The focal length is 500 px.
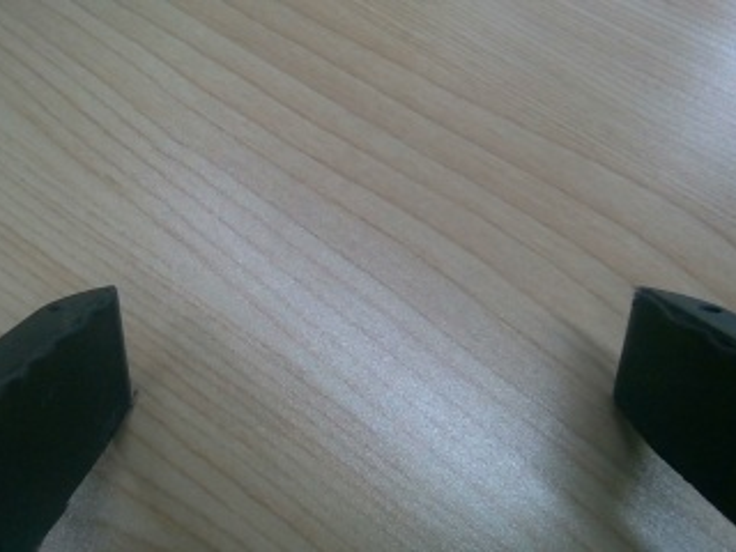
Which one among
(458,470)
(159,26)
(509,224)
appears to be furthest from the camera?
(159,26)

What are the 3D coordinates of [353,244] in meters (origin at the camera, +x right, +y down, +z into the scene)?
(-0.003, -0.007, 0.111)

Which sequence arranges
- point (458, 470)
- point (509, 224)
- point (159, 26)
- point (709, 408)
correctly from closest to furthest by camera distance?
point (709, 408) < point (458, 470) < point (509, 224) < point (159, 26)

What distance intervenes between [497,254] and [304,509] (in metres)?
0.066

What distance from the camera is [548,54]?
142mm

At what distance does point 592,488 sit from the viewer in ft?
0.304

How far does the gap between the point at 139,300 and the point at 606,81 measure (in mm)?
131

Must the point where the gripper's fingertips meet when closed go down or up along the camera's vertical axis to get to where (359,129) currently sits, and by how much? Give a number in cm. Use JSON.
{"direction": "up", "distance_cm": 4.3}

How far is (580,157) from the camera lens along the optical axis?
0.414 ft

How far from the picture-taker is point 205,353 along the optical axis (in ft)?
0.321

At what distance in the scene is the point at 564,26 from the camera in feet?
0.485

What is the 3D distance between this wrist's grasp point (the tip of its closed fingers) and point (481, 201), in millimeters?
36

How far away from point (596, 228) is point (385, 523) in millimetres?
78

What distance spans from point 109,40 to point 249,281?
88 millimetres

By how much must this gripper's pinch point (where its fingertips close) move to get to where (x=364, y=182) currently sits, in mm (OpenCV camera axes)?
(0, -28, 6)

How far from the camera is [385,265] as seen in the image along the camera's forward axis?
10.9 cm

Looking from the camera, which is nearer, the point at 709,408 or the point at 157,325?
the point at 709,408

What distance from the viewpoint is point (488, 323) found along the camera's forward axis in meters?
0.105

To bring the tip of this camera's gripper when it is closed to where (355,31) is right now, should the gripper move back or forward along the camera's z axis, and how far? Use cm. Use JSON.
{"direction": "forward", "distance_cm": 2.9}

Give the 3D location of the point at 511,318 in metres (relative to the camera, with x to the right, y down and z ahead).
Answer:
(0.029, 0.009, 0.106)

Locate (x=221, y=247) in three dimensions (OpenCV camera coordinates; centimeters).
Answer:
(-3.2, -0.6, 10.9)

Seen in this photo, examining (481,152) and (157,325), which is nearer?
(157,325)

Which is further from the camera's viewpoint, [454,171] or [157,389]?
[454,171]

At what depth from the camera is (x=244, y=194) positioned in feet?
0.377

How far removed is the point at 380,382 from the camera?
0.098 meters

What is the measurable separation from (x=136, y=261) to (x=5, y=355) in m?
0.050

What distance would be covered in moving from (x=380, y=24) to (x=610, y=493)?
0.129 m
